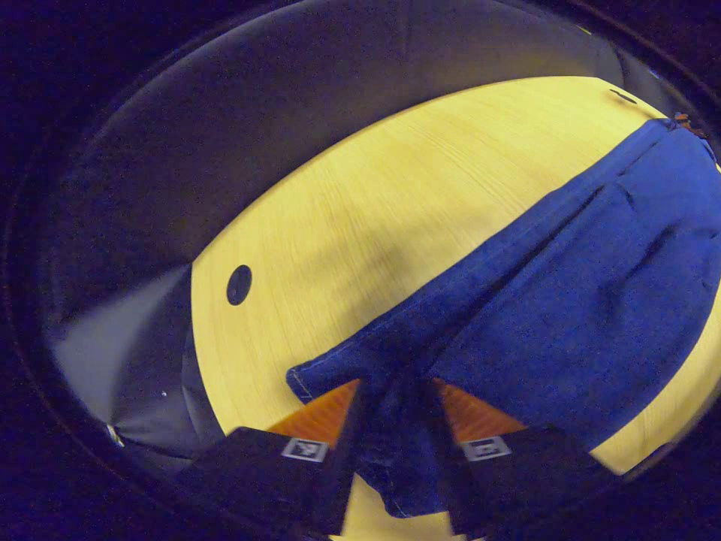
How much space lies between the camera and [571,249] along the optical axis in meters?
0.12

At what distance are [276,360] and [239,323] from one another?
0.263ft

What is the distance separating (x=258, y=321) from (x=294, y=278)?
0.227 feet

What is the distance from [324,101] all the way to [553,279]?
294 millimetres

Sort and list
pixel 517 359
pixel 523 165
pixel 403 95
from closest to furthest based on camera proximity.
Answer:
pixel 517 359, pixel 523 165, pixel 403 95

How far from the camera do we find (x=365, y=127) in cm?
27.9

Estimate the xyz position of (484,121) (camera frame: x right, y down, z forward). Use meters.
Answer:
(0.135, -0.201, 0.200)

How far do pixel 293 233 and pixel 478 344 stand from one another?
0.22 meters

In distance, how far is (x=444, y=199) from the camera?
0.19m

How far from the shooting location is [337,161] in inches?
10.80

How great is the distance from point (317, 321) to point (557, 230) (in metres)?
0.21

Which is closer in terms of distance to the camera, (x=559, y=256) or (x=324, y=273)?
(x=559, y=256)

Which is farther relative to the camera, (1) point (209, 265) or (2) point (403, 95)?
(1) point (209, 265)

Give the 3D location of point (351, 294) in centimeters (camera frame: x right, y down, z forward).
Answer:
(-0.7, 2.3, 19.6)

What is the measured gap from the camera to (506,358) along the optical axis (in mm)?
121

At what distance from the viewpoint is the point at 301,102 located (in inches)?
7.63

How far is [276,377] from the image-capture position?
7.99 inches

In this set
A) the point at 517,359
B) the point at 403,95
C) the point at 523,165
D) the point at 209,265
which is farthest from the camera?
the point at 209,265

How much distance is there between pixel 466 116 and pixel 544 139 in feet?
0.33

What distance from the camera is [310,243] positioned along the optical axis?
0.24m

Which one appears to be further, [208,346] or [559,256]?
[208,346]

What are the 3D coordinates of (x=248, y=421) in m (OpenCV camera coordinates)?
(-0.137, 0.191, 0.201)

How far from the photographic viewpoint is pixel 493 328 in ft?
0.43
